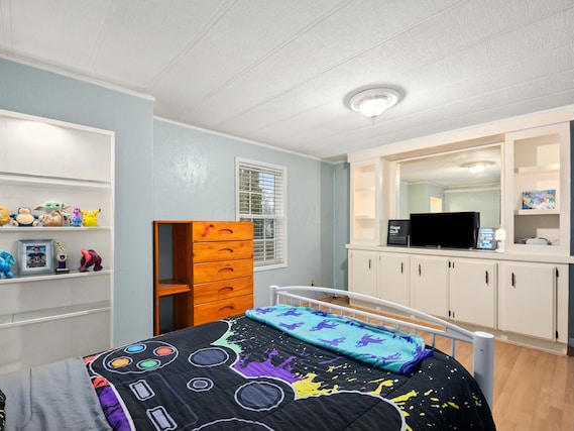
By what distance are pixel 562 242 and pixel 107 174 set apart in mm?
4162

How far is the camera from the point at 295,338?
1.71 metres

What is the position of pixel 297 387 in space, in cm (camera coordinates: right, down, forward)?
(4, 69, 122)

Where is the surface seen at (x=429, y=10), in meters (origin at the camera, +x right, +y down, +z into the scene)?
(0.75, -1.09, 1.65)

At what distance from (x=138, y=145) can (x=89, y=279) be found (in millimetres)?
1161

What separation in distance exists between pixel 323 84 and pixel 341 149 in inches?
86.4

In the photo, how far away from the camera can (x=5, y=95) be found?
1.98m

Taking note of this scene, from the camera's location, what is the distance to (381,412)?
105cm

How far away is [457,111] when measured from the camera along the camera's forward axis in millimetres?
3065

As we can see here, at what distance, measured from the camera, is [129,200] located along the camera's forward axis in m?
2.52

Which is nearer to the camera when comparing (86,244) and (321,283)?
(86,244)

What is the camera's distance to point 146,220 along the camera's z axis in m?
2.62

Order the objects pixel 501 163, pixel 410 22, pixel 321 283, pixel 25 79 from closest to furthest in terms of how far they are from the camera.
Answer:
pixel 410 22, pixel 25 79, pixel 501 163, pixel 321 283

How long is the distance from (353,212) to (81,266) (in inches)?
142

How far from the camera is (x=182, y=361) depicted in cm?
141

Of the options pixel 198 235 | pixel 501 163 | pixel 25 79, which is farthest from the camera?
pixel 501 163

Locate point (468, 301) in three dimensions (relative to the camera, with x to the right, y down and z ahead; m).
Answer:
(2.04, 0.97, 3.52)

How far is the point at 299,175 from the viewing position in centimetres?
478

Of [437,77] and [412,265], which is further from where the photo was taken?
[412,265]

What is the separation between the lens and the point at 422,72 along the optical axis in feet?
7.48

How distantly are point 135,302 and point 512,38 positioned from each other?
10.8ft

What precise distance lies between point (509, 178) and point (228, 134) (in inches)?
126
